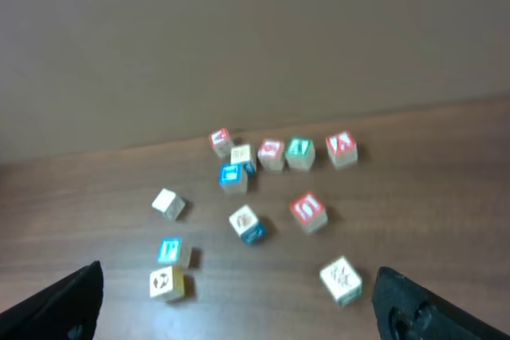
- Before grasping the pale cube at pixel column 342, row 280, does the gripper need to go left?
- Nope
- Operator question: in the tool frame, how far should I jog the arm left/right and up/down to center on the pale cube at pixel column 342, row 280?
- It's 10.1 cm right and 15.1 cm down.
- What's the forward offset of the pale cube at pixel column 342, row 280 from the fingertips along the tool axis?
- 15.5 cm more.
